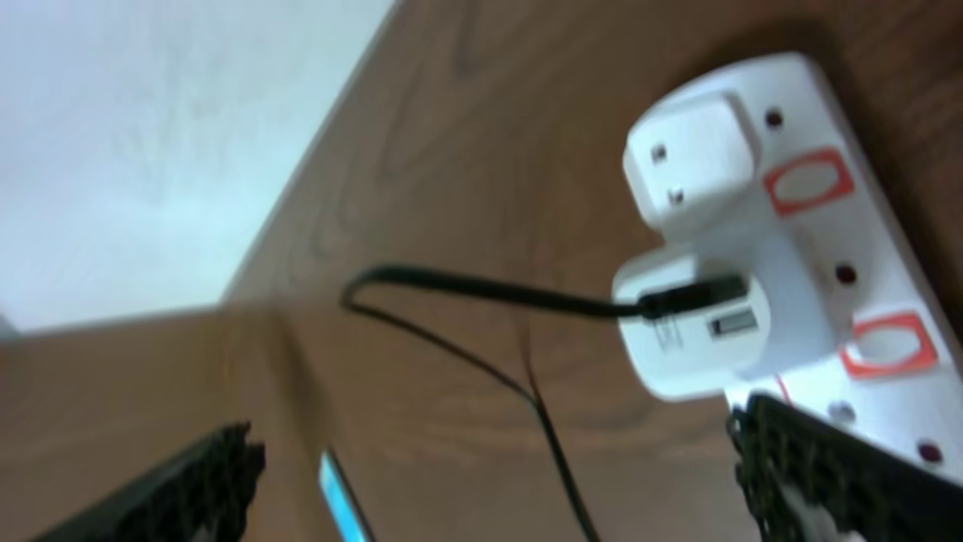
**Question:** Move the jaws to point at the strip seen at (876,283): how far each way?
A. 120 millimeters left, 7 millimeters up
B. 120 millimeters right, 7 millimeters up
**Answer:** B.

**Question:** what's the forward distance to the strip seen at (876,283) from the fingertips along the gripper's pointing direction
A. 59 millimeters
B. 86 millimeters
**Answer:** A.

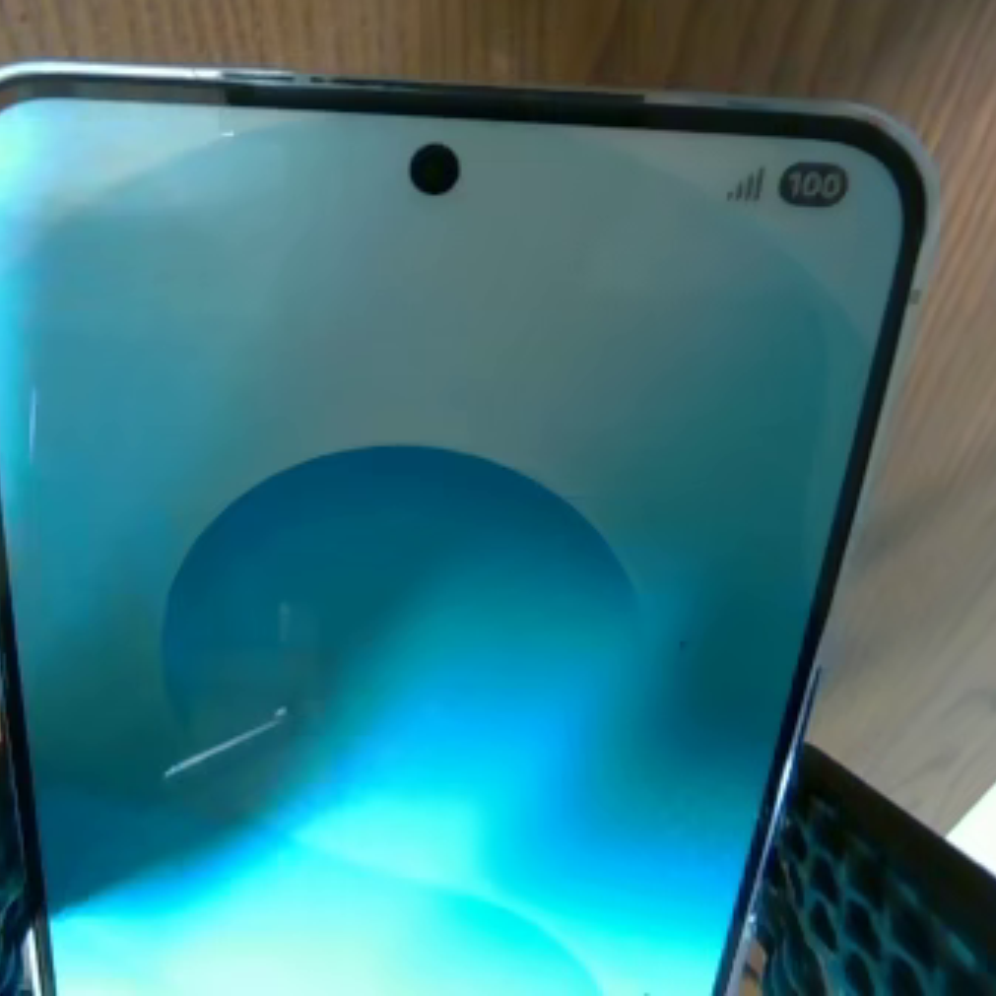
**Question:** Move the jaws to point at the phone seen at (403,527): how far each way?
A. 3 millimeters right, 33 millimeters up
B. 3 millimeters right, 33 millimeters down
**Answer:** A.

